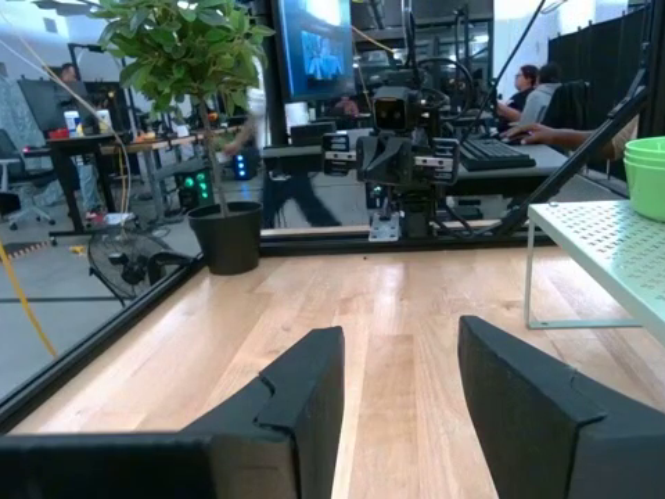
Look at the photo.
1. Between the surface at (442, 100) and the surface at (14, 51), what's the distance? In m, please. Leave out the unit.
5.78
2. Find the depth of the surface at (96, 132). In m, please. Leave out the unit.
4.28
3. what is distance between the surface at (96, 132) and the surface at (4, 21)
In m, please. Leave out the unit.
1.75
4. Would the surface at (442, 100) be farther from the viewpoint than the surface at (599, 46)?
No.
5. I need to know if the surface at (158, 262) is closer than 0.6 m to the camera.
No.
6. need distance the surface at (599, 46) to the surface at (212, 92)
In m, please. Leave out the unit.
3.46
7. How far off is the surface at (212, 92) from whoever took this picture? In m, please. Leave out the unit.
0.66
